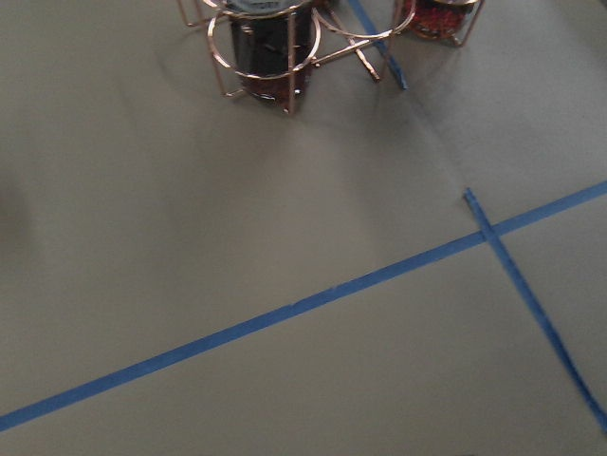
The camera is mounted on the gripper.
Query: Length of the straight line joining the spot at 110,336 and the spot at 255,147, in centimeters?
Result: roughly 18.6 cm
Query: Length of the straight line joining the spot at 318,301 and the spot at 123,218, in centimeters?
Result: roughly 16.8 cm
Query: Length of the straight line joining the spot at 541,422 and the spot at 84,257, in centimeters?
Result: roughly 35.1 cm
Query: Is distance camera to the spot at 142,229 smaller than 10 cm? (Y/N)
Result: N
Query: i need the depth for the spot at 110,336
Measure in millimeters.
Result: roughly 321 mm
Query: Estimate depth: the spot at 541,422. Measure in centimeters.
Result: roughly 29.9 cm
